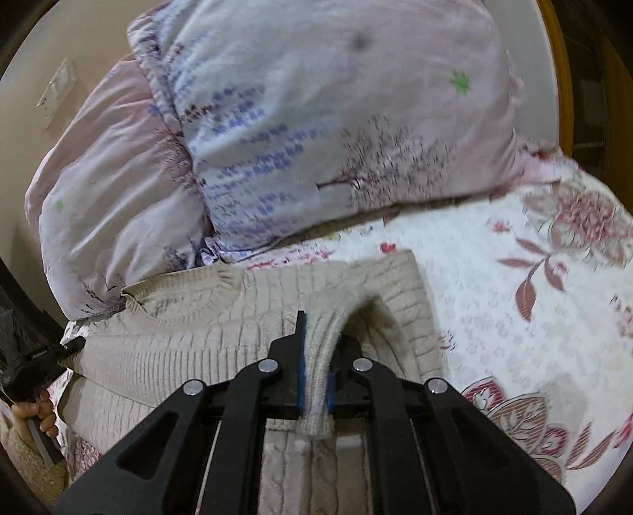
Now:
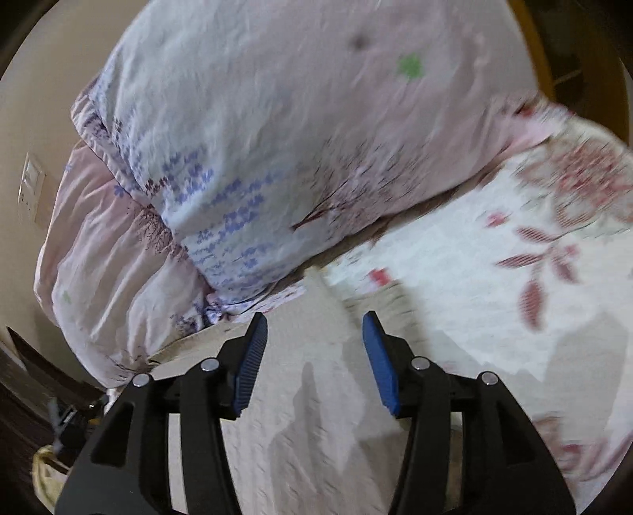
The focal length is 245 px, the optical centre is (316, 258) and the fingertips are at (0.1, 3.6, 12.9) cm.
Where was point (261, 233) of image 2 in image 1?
[286, 183]
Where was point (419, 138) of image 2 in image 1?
[451, 140]
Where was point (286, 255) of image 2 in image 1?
[302, 211]
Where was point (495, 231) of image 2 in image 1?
[498, 236]
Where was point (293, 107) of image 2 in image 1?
[356, 80]
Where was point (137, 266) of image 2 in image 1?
[146, 188]
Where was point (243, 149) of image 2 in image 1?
[299, 100]
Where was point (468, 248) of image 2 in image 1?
[473, 244]
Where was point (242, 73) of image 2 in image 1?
[321, 38]
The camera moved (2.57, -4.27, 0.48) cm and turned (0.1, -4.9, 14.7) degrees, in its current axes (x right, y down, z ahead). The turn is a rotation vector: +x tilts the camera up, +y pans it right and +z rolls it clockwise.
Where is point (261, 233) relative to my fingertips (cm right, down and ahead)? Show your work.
Same point in image 1: (286, 183)
Lens distortion: too large to triangulate
Depth by eye ≈ 23.0 cm
Right of the camera = (x − centre x) × depth / focal length = (261 − 316) × 23.0 / 245 = -5.2 cm
Down from the camera = (y − centre y) × depth / focal length = (233 − 258) × 23.0 / 245 = -2.3 cm
Offset = (right, down, depth) − fingertips = (-5.2, -2.3, 23.0) − (0.1, 3.6, 12.9) = (-5.3, -5.9, 10.1) cm
Would closing now pinch that exact spot? no
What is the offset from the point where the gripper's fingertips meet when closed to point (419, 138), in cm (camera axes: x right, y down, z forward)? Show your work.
Same point in image 1: (451, 140)
Lens distortion: too large to triangulate
Depth by eye ≈ 16.7 cm
Right of the camera ≈ 8.3 cm
Down from the camera ≈ -9.6 cm
Offset = (right, down, depth) − fingertips = (8.3, -9.6, 16.7) − (0.1, 3.6, 12.9) = (8.2, -13.2, 3.8) cm
Would closing now pinch that exact spot? no
